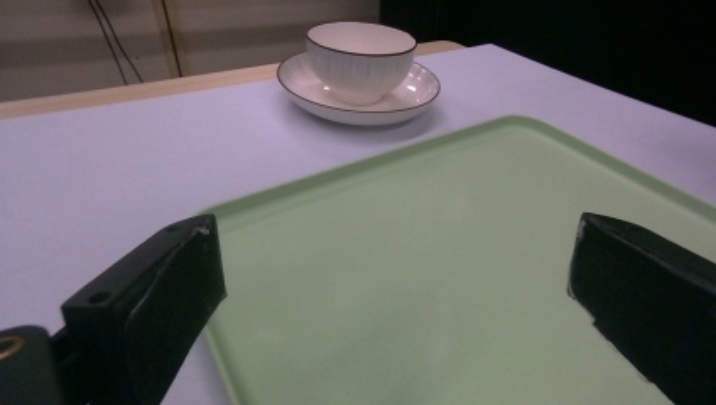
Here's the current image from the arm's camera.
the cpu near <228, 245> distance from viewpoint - No cpu visible
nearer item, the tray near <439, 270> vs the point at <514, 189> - The tray near <439, 270>
